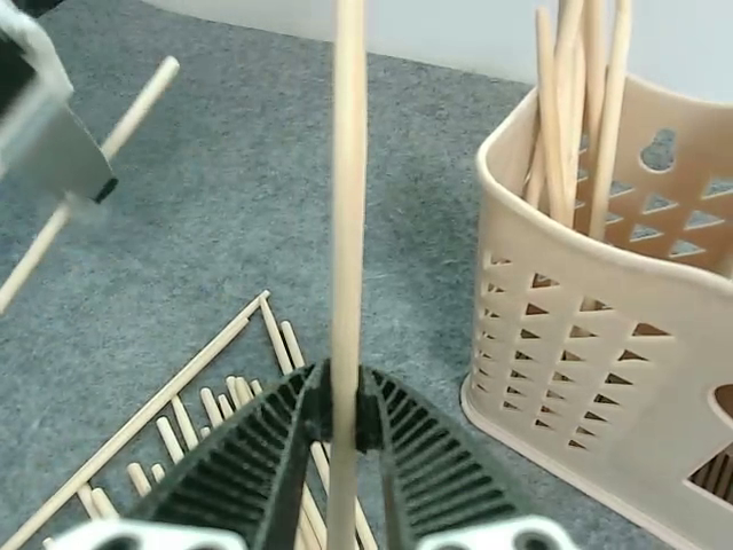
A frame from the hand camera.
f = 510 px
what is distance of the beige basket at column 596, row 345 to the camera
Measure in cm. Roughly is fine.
The beige basket at column 596, row 345 sits about 16 centimetres away.

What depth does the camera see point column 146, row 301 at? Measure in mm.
I'd estimate 323 millimetres.

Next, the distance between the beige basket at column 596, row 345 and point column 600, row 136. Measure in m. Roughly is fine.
I'd say 0.07 metres.

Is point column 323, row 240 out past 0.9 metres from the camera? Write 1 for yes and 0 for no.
0

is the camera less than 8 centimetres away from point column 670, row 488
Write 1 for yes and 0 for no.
0

